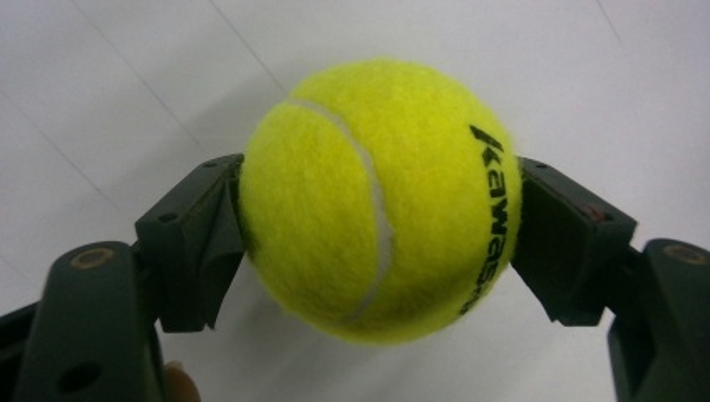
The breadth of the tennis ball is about 55 mm.
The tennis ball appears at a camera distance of 58 mm.
